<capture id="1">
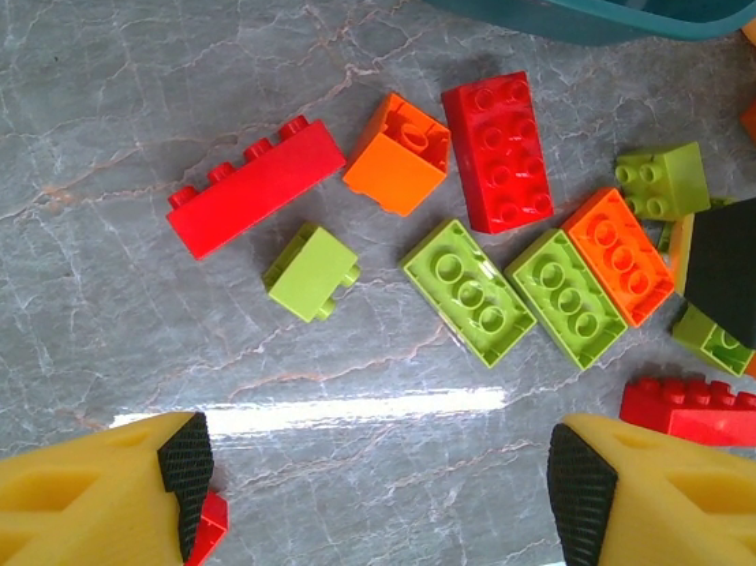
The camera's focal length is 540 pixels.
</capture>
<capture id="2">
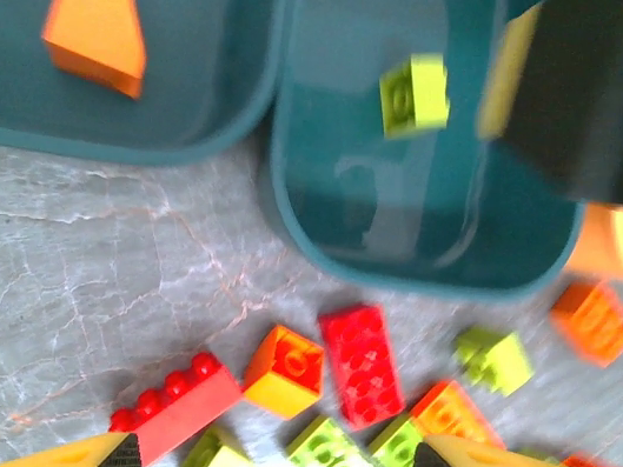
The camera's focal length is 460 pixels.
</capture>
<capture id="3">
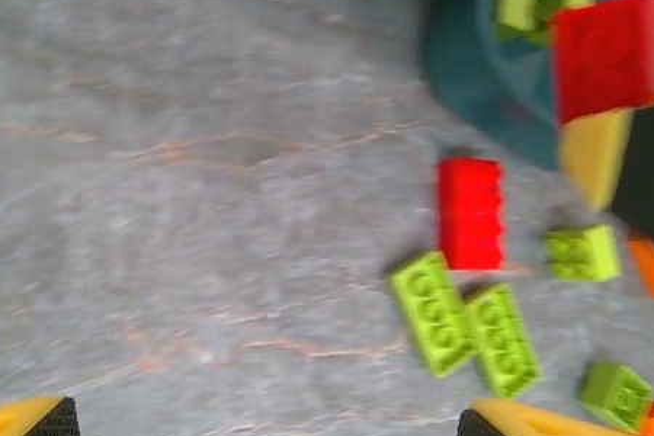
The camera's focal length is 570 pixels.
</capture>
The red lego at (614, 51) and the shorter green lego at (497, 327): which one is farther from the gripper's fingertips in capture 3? shorter green lego
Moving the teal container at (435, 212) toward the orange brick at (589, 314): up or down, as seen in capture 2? down
